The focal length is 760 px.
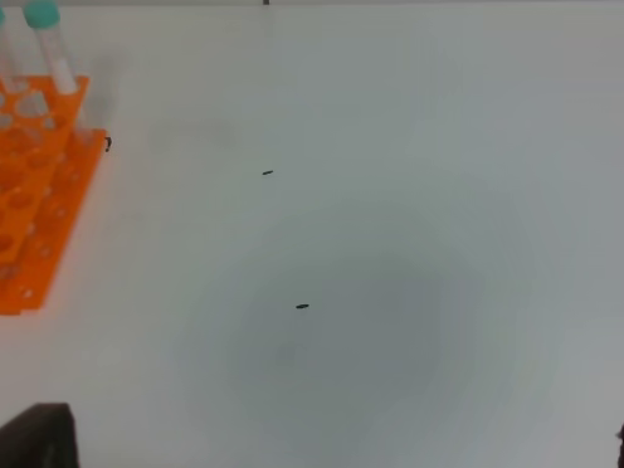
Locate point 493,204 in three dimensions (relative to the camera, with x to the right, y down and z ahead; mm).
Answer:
(121, -20, 505)

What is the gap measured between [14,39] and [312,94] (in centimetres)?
28.3

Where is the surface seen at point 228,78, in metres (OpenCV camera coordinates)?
(-0.068, -0.126, 0.624)

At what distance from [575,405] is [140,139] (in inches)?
14.25

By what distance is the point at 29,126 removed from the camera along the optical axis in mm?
494

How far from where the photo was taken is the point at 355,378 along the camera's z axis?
0.42m

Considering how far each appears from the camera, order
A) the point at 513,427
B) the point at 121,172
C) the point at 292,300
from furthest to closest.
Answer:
the point at 121,172
the point at 292,300
the point at 513,427

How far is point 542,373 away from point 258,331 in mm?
163

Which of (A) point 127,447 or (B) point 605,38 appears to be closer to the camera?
(A) point 127,447

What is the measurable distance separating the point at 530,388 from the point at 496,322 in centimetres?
4.6

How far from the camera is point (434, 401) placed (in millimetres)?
406

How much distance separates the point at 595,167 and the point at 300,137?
8.24 inches

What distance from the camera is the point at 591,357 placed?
0.42 m

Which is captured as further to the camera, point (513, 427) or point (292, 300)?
point (292, 300)

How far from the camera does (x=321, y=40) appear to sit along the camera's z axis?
2.137ft

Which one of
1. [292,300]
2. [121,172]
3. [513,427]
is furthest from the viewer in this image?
[121,172]

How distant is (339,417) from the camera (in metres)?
0.40

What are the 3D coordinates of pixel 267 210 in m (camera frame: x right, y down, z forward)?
(-0.030, -0.016, 0.516)

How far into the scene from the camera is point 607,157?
528 mm

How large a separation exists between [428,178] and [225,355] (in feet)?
0.63

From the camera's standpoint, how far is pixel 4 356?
44.8 cm

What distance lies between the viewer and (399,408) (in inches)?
15.96

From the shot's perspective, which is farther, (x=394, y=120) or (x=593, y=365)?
(x=394, y=120)
